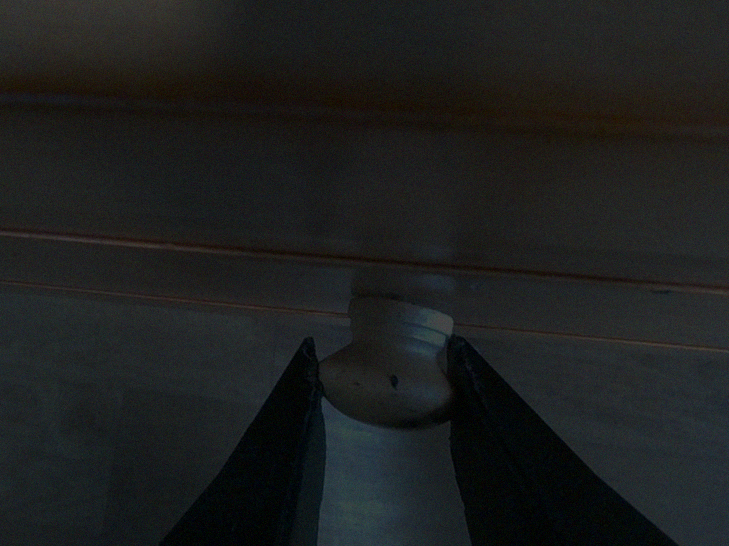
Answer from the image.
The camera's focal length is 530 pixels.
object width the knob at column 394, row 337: 1.9cm
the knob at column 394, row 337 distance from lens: 8.5cm
